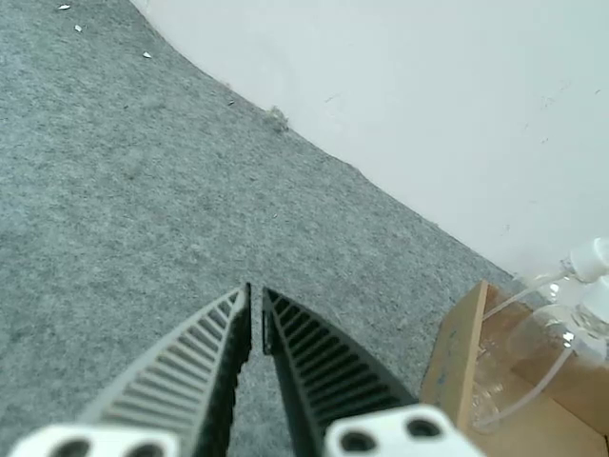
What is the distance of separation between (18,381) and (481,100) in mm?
420

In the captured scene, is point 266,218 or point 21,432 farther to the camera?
point 266,218

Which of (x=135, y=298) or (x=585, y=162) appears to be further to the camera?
(x=585, y=162)

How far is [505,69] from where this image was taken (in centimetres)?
39.6

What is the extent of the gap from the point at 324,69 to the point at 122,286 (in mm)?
336

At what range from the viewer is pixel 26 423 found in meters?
0.18

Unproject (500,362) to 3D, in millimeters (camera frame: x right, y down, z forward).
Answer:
(135, 90, 299)

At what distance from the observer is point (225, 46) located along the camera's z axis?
50.5 cm

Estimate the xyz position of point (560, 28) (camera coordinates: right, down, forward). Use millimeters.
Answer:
(218, -173, 365)

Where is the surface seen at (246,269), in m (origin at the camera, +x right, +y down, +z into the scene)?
(-0.037, 0.024, 0.277)

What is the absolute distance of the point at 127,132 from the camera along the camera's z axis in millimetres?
320

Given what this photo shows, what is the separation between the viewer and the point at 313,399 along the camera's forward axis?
0.288ft

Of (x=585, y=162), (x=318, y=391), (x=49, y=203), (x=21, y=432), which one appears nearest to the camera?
(x=318, y=391)

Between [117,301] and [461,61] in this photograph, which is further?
[461,61]

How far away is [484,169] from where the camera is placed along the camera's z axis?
1.452 feet

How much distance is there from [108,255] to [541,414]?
0.29 m

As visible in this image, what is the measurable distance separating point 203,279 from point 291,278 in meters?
0.06

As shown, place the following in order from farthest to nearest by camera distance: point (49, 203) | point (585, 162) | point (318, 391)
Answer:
point (585, 162), point (49, 203), point (318, 391)

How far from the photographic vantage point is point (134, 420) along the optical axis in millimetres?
80

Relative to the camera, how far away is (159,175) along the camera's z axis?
0.30 metres

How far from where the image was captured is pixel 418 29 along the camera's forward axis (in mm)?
414

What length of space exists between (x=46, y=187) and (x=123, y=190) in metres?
0.04

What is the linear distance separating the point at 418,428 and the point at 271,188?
0.28 m
